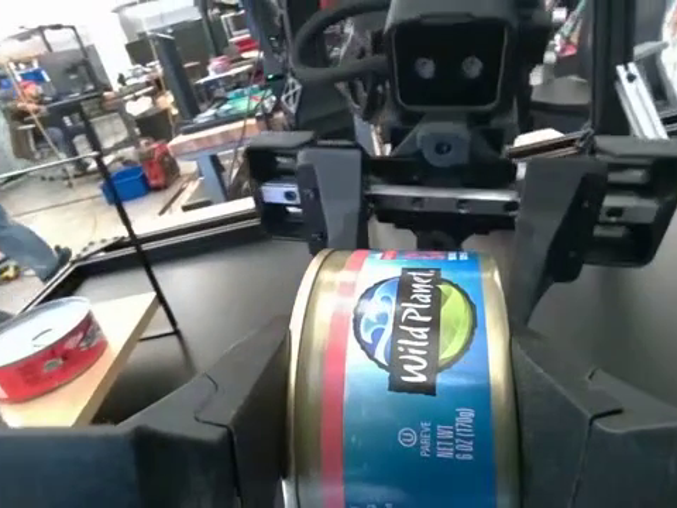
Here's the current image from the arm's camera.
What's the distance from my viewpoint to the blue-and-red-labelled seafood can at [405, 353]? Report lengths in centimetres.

8.7

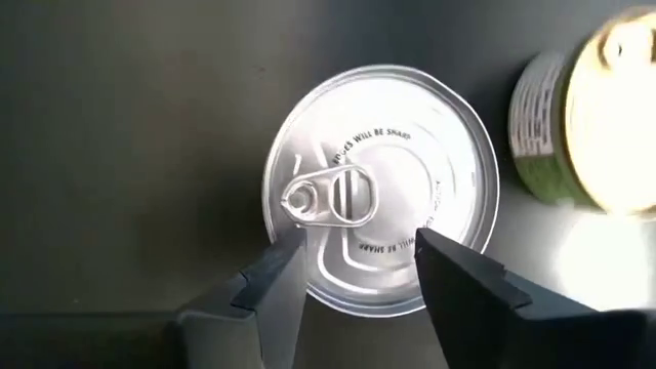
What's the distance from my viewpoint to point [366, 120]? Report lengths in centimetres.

11.1

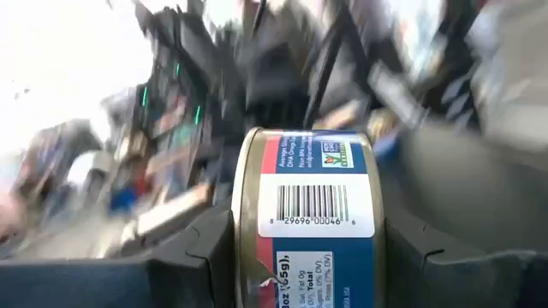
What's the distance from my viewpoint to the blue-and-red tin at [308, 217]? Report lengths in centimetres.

8.2

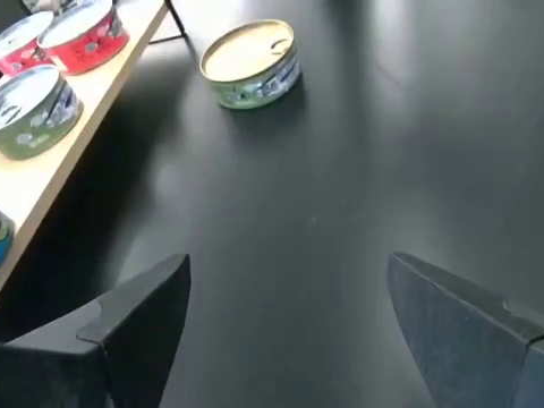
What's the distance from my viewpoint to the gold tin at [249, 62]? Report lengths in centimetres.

30.6

